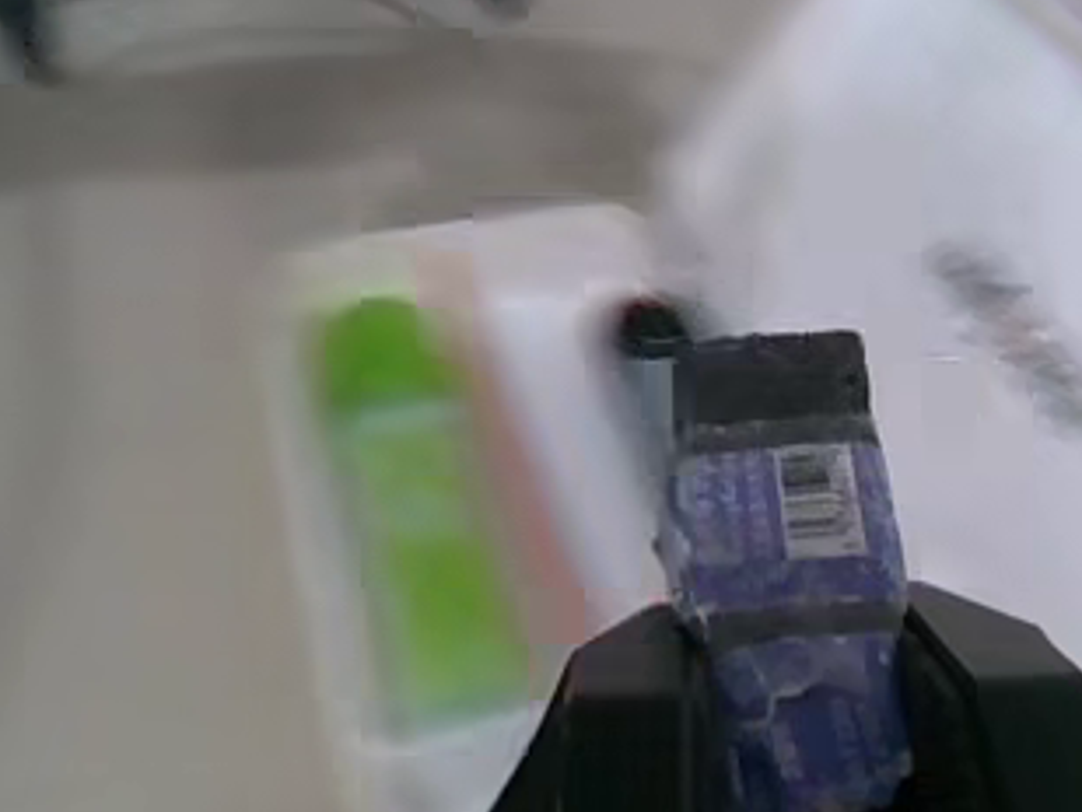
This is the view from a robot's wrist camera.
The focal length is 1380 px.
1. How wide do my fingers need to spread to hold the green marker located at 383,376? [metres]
0.025 m.
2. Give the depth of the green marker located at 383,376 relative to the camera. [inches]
11.4 in.
